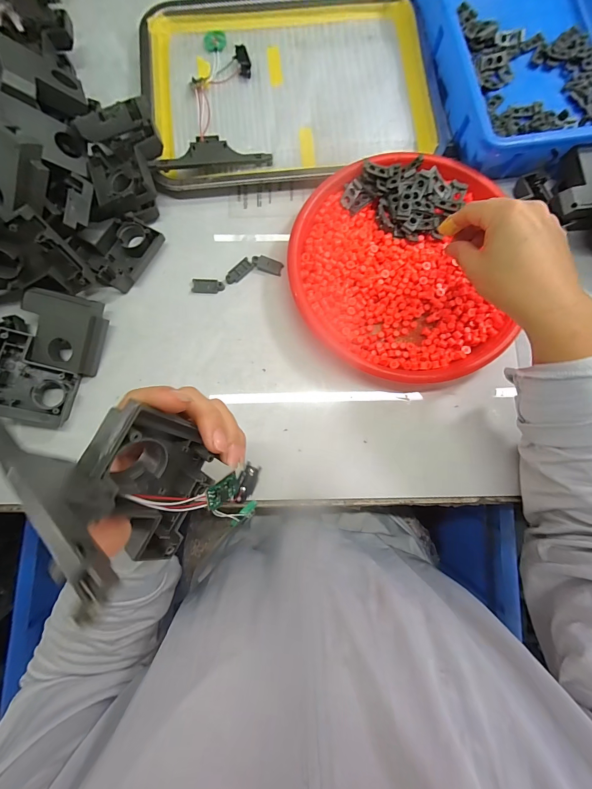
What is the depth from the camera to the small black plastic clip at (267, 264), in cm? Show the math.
Opposite edges: (251, 260), (282, 270)
Actual size across the view ≈ 3.7 cm
Apparent size = √((282 - 251)² + (270 - 260)²) = 33 px
Focal length ≈ 320 px
Distance from the camera = focal length · actual size / apparent size = 320 · 3.7 / 33 = 35.9 cm
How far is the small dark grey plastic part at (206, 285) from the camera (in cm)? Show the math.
Opposite edges: (191, 286), (225, 287)
Actual size across the view ≈ 3.8 cm
Apparent size = √((225 - 191)² + (287 - 286)²) = 34 px
Distance from the camera = focal length · actual size / apparent size = 320 · 3.8 / 34 = 35.8 cm
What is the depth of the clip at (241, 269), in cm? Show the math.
Opposite edges: (226, 283), (251, 261)
Actual size across the view ≈ 3.8 cm
Apparent size = √((251 - 226)² + (283 - 261)²) = 33 px
Distance from the camera = focal length · actual size / apparent size = 320 · 3.8 / 33 = 36.8 cm
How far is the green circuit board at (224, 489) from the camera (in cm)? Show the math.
Opposite edges: (207, 504), (239, 481)
Actual size across the view ≈ 2.8 cm
Apparent size = √((239 - 207)² + (504 - 481)²) = 39 px
Distance from the camera = focal length · actual size / apparent size = 320 · 2.8 / 39 = 23.0 cm
